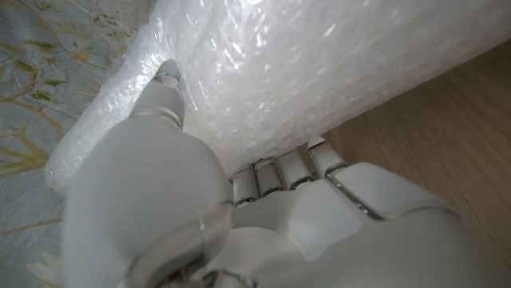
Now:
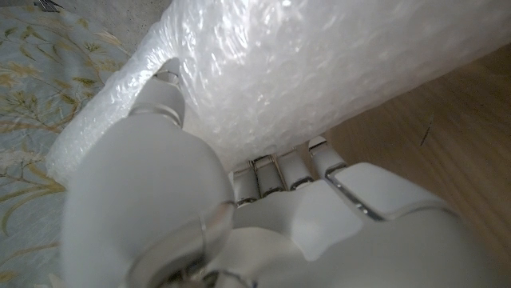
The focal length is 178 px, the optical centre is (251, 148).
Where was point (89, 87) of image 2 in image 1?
[47, 52]
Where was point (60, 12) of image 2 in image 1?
out of view
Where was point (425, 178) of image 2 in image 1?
[439, 101]
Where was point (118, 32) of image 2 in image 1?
out of view
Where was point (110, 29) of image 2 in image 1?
out of view
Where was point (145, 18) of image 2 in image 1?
out of view
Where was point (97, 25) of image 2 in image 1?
out of view
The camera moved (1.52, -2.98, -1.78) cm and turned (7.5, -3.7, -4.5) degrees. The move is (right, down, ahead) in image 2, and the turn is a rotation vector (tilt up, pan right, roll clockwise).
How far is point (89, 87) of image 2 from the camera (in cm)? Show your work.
In image 1: (47, 52)
Lens distortion: small, but non-square pixels can throw off triangulation
Depth ≈ 49.5 cm
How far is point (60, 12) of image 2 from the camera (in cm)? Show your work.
In image 1: out of view, so can't triangulate
Depth ≈ 63.4 cm
